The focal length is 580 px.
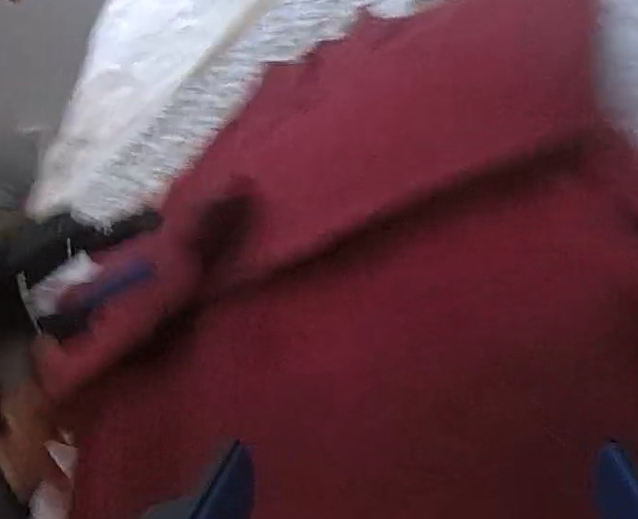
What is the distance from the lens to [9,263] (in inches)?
11.32

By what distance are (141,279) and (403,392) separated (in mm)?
239

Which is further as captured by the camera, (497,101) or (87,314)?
(87,314)

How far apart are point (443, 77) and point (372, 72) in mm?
79

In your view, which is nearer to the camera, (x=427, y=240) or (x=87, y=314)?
(x=427, y=240)

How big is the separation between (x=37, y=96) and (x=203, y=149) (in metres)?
2.183

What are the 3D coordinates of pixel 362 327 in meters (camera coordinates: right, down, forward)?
(0.021, 0.033, 0.284)

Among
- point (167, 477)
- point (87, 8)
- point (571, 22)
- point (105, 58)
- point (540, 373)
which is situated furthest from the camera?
point (87, 8)

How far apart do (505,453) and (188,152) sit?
499mm

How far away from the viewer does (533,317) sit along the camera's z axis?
0.217 m

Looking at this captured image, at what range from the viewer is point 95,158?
87.8 centimetres

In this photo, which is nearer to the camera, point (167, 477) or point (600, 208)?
point (600, 208)

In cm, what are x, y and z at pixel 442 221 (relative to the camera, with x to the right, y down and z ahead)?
(6.0, -1.9, 27.8)

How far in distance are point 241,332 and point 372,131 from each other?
148 millimetres

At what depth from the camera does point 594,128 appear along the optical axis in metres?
0.234

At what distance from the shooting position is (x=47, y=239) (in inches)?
11.76

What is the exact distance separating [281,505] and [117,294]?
204 millimetres

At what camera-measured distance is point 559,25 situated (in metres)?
0.281

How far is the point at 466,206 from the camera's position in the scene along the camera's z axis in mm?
270

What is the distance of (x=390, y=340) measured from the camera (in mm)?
267

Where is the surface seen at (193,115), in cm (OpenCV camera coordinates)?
(-14.9, -16.6, 64.9)

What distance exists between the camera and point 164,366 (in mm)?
397

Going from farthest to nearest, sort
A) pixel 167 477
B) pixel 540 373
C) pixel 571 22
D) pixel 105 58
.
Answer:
pixel 105 58 > pixel 167 477 > pixel 571 22 > pixel 540 373
